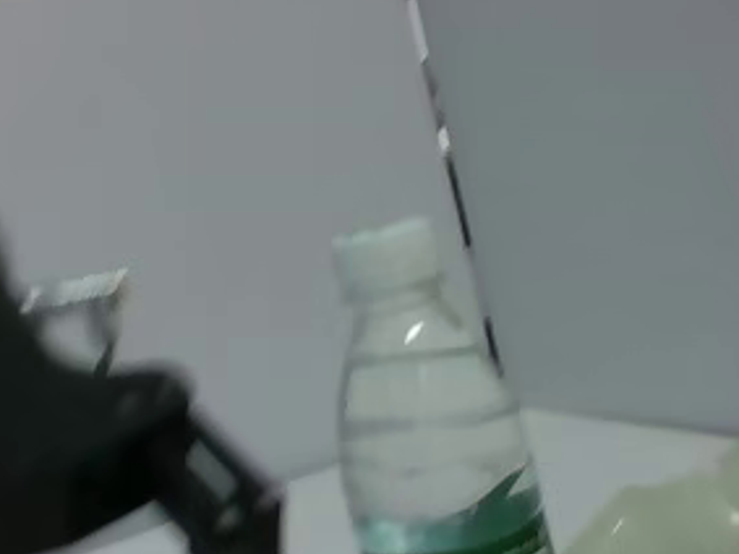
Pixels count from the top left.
Input: If I'm looking through this camera, how far away is the bottle near [455, 547]? Report lengths in inches. Digits only.
Output: 18.2
Input: How far off is the fruit plate near [667, 547] from whoever took this picture? Report lengths in inches. Digits only.
Output: 21.6
Input: How far would I have to move to get from the bottle near [455, 547] to point [212, 1] in a straight line? Report lengths in inches. Digits only.
Output: 21.2
Input: From this vantage point, how far off is point [16, 529]? Report lengths in inches. Digits only.
Output: 14.8
Input: Camera-to-point [622, 252] range? Report lengths in inches. Digits only.
Output: 34.1
